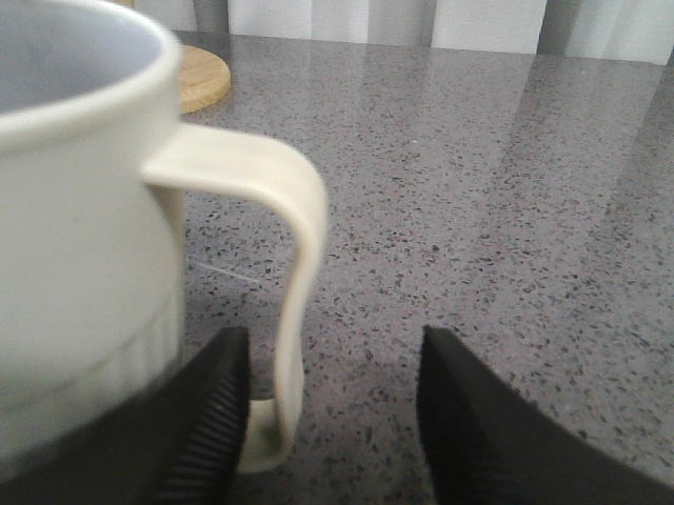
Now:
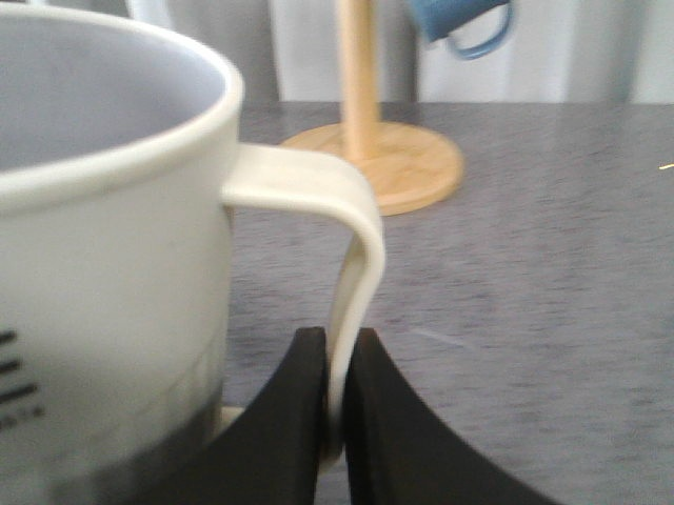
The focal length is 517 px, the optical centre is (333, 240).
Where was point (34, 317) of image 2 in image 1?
out of view
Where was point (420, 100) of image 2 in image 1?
[230, 33]
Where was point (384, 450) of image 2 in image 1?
on the gripper
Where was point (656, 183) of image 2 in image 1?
[412, 109]
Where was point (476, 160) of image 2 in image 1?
[253, 83]
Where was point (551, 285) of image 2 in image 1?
hidden
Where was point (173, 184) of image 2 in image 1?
moved
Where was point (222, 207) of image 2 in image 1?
moved
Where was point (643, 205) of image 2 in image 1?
[390, 125]
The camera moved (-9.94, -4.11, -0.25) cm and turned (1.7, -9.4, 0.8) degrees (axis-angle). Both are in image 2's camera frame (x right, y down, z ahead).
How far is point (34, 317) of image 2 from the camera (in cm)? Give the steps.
Same point in image 1: out of view, so can't triangulate
Depth ≈ 6.1 cm
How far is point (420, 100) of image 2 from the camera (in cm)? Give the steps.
Same point in image 1: (230, 33)
Lens distortion: small
Corrected for the turn = (230, 33) rotated by (-1.7, 9.4, -0.8) degrees = (314, 55)
Shift in x = 314 − 420 = -106 px
Pixels from centre = 314 − 333 = -19 px
Depth = (focal length × move right − pixels from centre × move ahead) / shift = (517 × (-9.94) − (-19) × (-0.25)) / (-106) = (-5138.98 − 4.75) / (-106) = -5143.73 / (-106) = 48.5 cm
